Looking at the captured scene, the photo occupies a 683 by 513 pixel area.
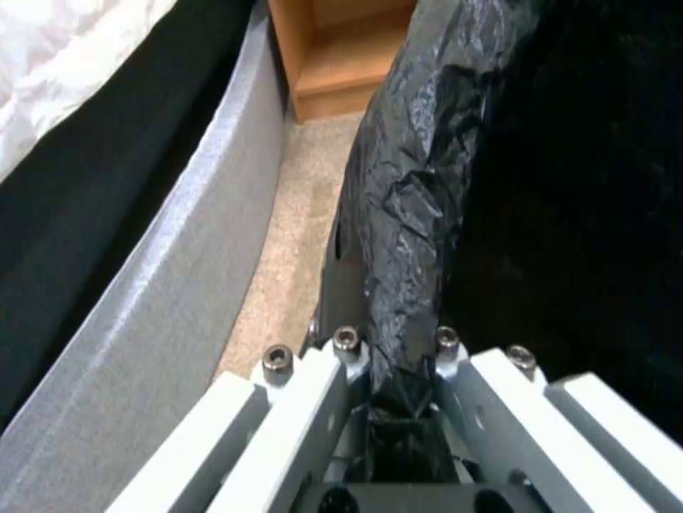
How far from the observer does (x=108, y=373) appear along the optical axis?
372 mm

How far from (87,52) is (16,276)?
179mm

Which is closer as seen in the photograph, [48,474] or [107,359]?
[48,474]

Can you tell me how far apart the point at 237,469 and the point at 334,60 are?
3.077 feet

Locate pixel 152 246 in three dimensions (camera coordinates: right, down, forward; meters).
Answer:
(-0.241, -0.009, 0.441)

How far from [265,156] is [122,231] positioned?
1.065 feet

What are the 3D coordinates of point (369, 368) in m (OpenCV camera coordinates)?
(0.008, 0.023, 0.097)

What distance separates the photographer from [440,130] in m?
0.104

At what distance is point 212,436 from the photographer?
72mm

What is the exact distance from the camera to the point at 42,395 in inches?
13.34

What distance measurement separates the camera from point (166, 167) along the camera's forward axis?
501 millimetres

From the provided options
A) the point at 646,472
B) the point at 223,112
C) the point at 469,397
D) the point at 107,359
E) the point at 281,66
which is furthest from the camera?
the point at 281,66

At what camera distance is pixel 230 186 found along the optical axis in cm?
56.1

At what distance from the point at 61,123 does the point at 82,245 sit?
99 millimetres

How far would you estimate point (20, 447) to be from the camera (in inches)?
12.44

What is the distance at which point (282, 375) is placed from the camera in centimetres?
9.3

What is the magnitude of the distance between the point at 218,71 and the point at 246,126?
112mm

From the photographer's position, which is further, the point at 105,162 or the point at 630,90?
the point at 105,162

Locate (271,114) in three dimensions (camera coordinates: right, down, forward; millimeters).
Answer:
(-155, -236, 772)

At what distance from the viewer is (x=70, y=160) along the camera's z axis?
0.362 m

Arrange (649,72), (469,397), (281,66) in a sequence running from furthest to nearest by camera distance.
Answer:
(281,66) → (649,72) → (469,397)

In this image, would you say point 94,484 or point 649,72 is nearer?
point 649,72

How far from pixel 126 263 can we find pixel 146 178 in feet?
0.309
